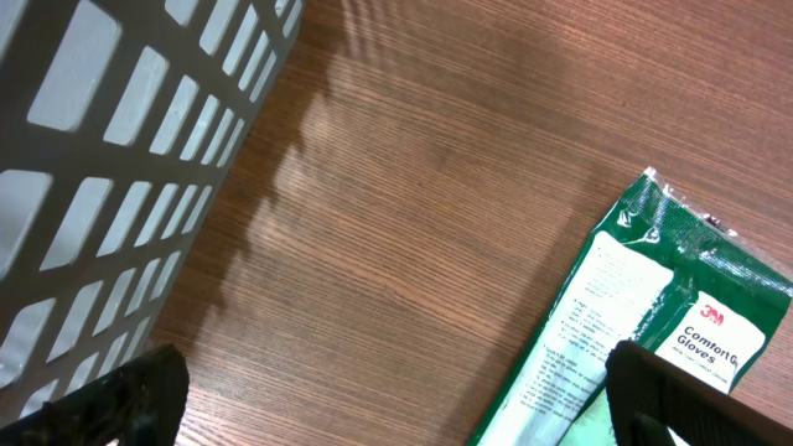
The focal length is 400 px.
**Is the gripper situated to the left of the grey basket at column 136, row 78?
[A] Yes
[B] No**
[B]

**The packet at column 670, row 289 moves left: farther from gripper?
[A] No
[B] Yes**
[A]

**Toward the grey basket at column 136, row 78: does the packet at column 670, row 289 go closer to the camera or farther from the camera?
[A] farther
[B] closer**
[B]

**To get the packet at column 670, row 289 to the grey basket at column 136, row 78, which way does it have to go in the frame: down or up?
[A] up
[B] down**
[A]

